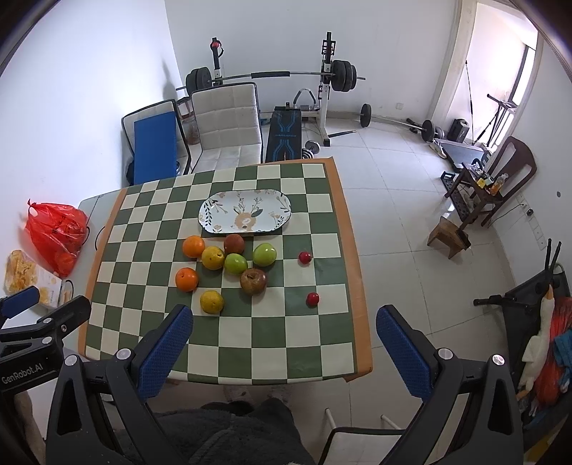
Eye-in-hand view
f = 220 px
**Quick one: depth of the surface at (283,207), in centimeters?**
approx. 63.6 centimeters

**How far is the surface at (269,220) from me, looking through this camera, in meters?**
approx. 0.621 meters

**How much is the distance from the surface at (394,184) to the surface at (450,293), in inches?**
approx. 40.3 inches

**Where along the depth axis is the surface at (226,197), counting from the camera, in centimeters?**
approx. 65.9 centimeters

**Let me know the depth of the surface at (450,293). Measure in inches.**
approx. 46.8 inches

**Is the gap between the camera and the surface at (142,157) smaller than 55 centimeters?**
no

